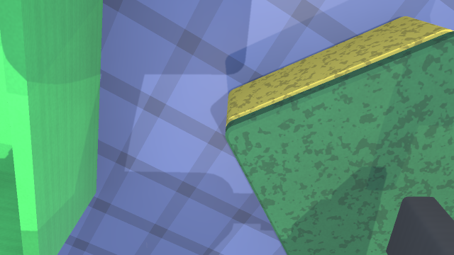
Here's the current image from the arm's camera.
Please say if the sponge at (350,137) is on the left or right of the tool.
Right
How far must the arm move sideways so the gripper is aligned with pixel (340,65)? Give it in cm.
Right by 4.4 centimetres
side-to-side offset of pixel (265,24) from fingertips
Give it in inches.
Right by 0.9 inches
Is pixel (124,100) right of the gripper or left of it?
Left
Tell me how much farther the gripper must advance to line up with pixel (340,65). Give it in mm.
Approx. 33 millimetres
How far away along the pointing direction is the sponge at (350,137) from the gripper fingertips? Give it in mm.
Approx. 19 millimetres
